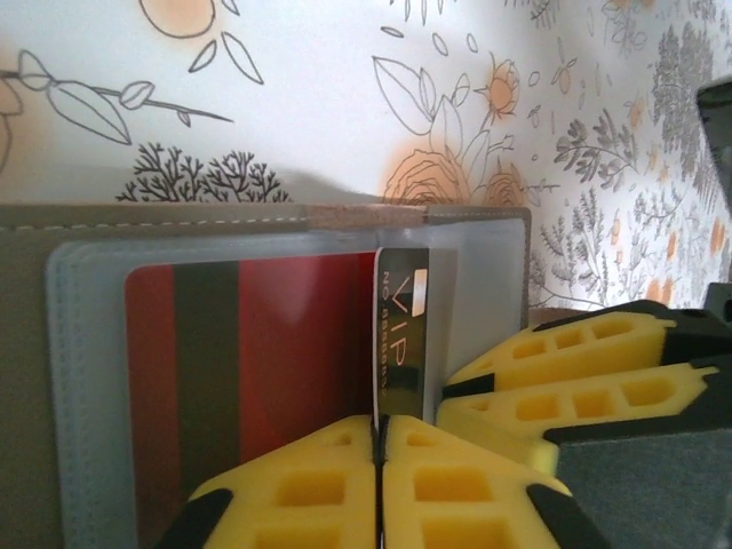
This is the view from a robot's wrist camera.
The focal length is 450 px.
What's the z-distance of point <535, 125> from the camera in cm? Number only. 16.3
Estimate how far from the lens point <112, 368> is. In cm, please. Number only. 6.5
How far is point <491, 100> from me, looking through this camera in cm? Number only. 14.1
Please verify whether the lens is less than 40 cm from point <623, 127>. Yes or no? yes
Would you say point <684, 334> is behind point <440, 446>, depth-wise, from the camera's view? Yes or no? yes
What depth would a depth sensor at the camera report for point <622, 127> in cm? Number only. 22.6
